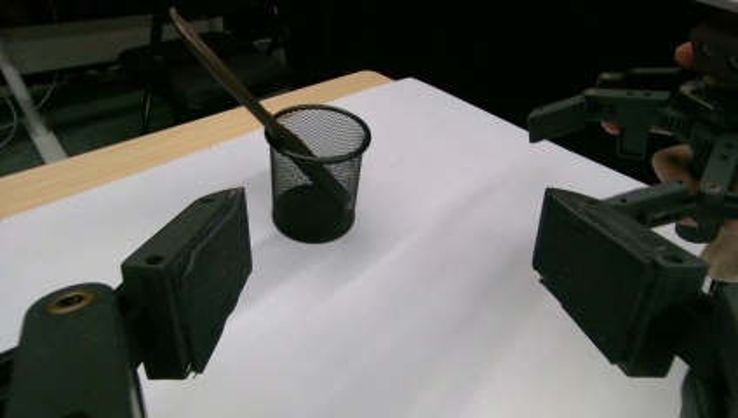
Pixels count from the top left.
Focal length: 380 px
length of the cup:
0.129 m.
camera range to the cup:
0.301 m.
the cup est. width:
0.074 m.
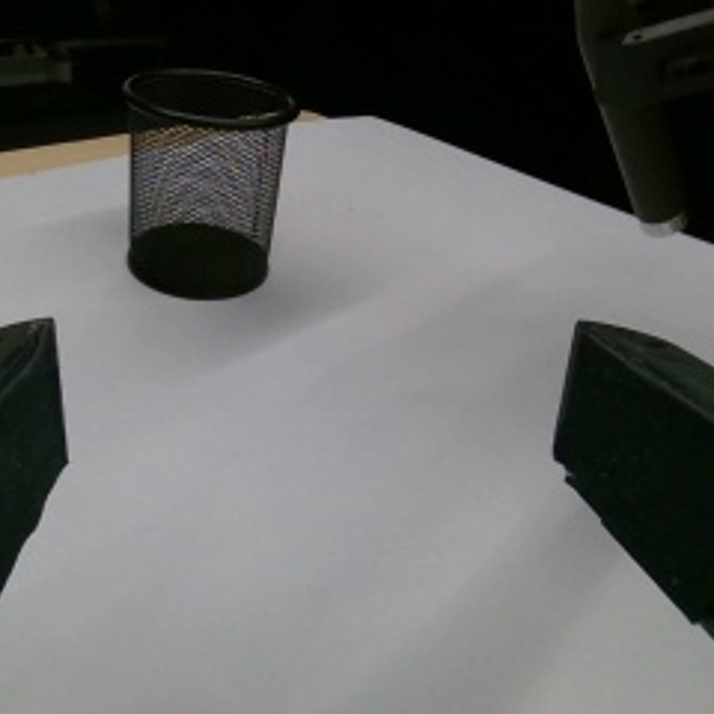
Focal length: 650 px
camera range to the cup:
0.330 m.
